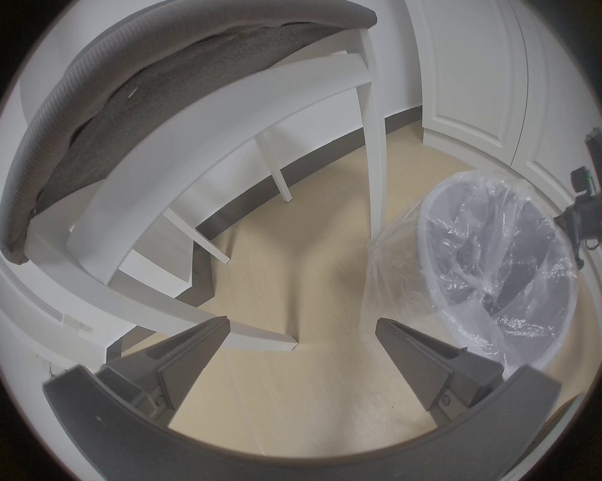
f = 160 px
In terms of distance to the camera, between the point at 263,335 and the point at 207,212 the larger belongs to the point at 207,212.
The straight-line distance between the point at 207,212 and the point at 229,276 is 27.9 cm.
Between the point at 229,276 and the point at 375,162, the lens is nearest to the point at 375,162.
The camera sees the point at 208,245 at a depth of 46.9 cm.
